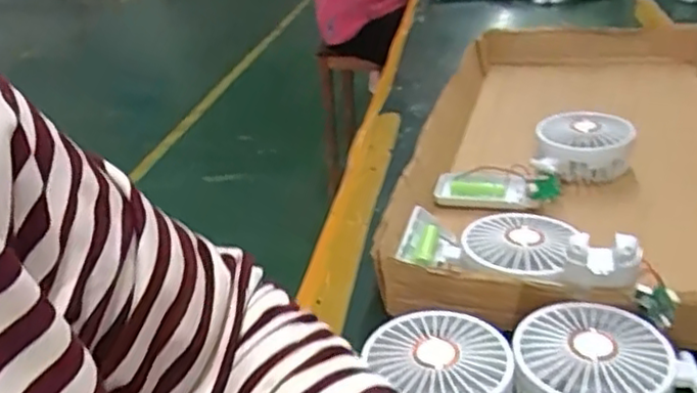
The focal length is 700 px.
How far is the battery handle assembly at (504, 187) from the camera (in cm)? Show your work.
Endpoints: (435, 186), (559, 194)
Actual size ≈ 11.1 cm
Apparent size = √((559 − 435)² + (194 − 186)²) = 124 px
Depth = focal length × actual size / apparent size = 700 × 11.1 / 124 = 62.7 cm
